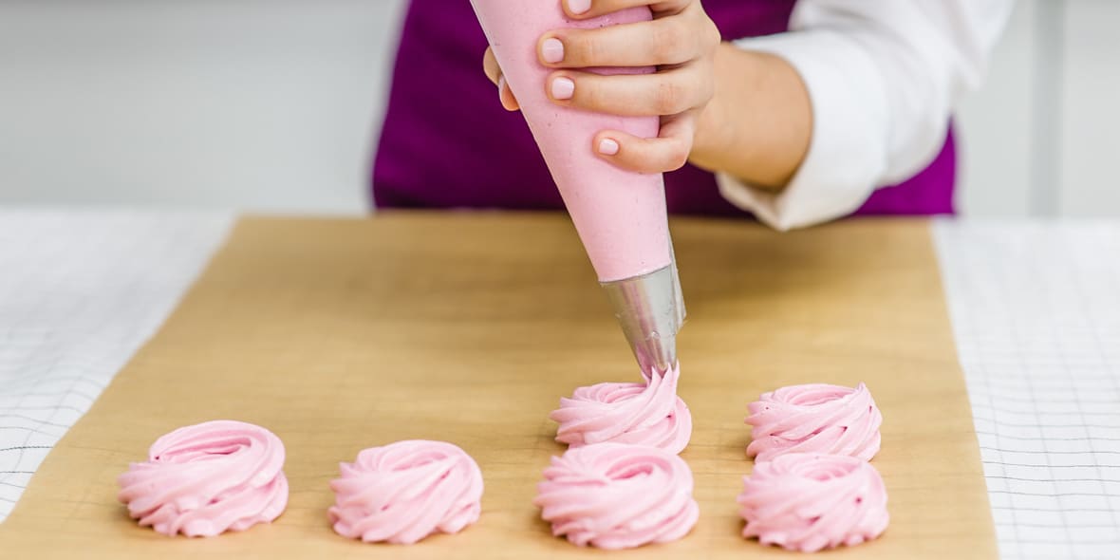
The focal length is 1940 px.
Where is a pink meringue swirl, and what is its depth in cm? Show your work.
Location: (209, 480)
Edge pixels: (117, 496), (282, 467)
Size in the image = √((282 − 117)² + (496 − 467)²) = 168 px
Physical size ≈ 6.0 cm
Distance = focal length × physical size ÷ size in the image = 1940 × 6.0 ÷ 168 = 69.3 cm
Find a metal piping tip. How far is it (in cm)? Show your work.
Location: (649, 316)
Edge pixels: (644, 274), (659, 372)
Size in the image = √((659 − 644)² + (372 − 274)²) = 99 px
Physical size ≈ 3.7 cm
Distance = focal length × physical size ÷ size in the image = 1940 × 3.7 ÷ 99 = 72.5 cm
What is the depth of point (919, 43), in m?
0.909
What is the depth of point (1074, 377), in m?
0.801
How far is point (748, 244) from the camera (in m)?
0.979
